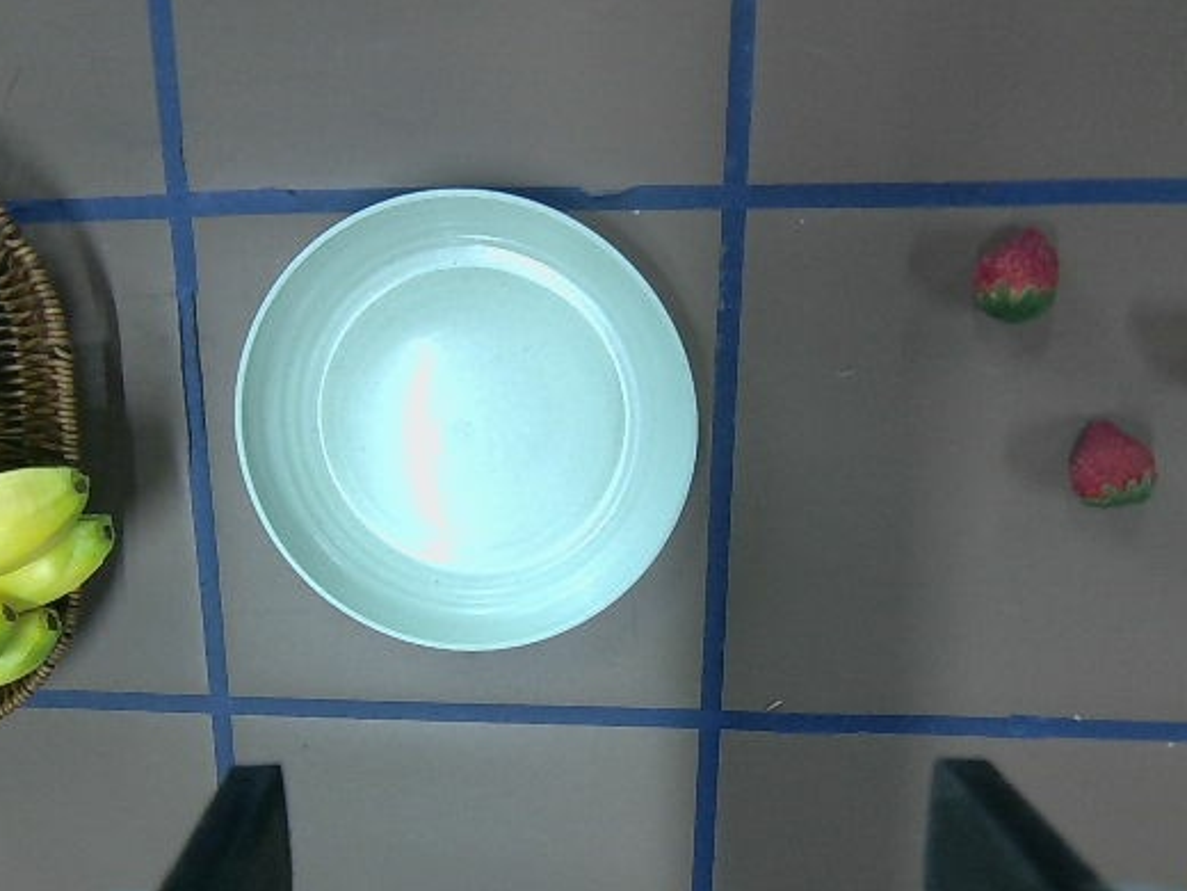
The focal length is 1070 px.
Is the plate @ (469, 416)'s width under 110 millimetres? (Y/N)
N.
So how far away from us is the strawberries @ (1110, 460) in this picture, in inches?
Approx. 17.2 inches.
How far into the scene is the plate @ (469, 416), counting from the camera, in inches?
Approx. 18.6 inches.
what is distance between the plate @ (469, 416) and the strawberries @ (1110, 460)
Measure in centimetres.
Approx. 26.8 centimetres.
